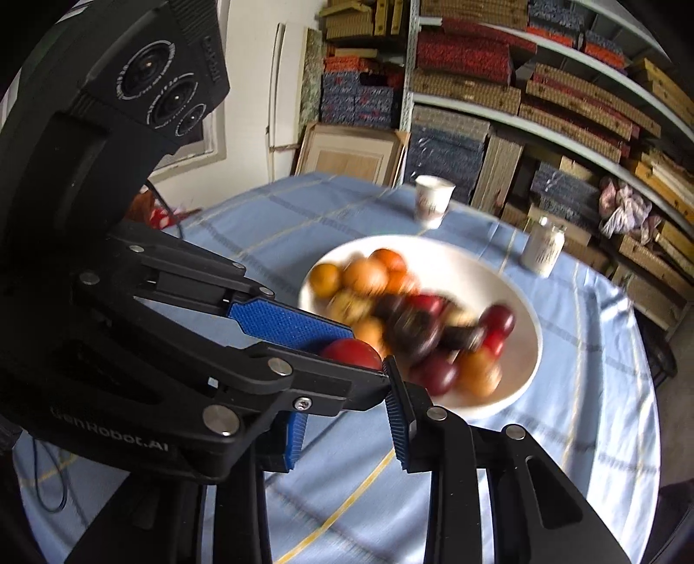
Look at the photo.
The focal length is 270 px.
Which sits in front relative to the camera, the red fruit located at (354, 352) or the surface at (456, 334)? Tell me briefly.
The red fruit located at (354, 352) is in front.
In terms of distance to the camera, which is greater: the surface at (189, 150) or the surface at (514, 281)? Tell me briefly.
I think the surface at (189, 150).
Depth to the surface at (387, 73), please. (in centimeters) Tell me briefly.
Roughly 120.0cm from the viewpoint.
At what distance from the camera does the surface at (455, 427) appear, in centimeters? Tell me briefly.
Roughly 6.7cm.
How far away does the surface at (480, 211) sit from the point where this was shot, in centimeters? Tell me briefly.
That's 118.9cm.
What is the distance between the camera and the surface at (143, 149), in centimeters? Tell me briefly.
Maybe 6.2cm.
